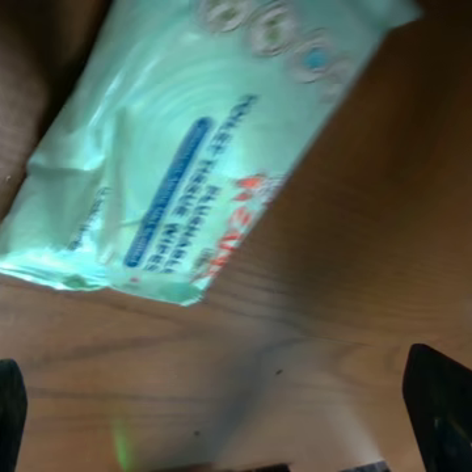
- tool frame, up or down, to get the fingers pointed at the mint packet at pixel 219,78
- up
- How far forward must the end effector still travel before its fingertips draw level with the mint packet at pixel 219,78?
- 39 millimeters
